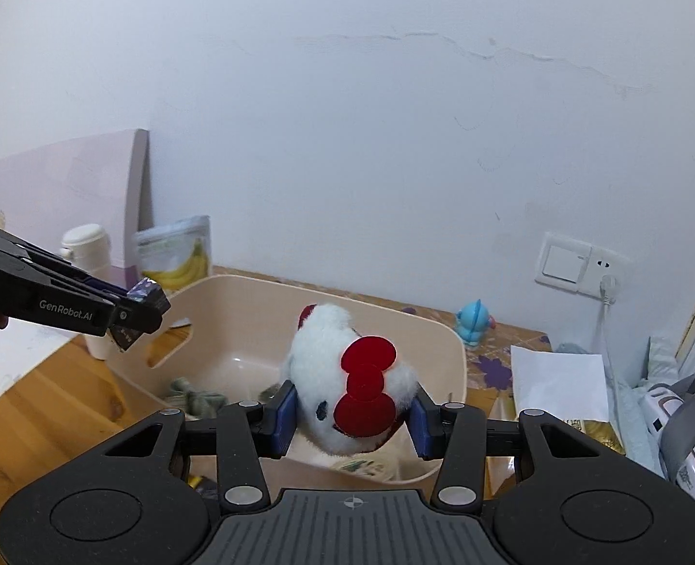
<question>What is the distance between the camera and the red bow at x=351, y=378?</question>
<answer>11.8 cm</answer>
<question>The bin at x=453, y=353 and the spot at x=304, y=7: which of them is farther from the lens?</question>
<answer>The spot at x=304, y=7</answer>
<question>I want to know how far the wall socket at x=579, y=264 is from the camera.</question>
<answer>52.4 cm</answer>
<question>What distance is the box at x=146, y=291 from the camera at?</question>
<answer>21.4 cm</answer>
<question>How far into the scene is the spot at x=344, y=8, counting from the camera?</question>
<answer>46.7 cm</answer>
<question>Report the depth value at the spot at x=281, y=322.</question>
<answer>41.3 cm</answer>
